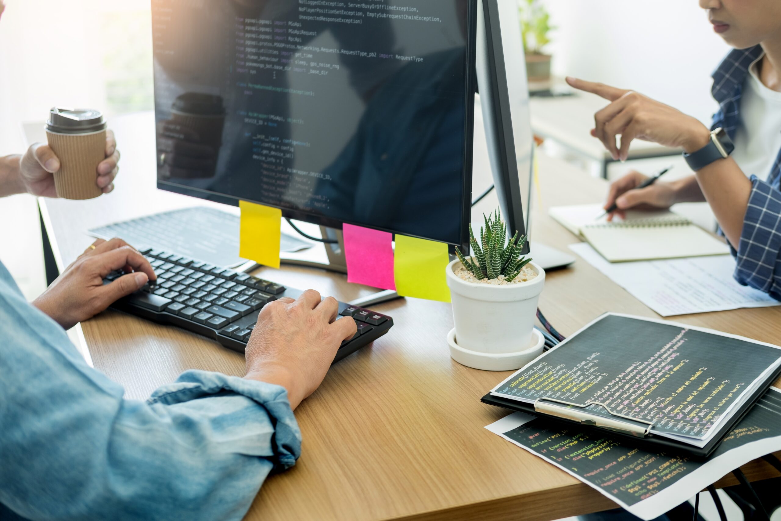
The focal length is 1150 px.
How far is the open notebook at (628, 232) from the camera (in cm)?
166.0
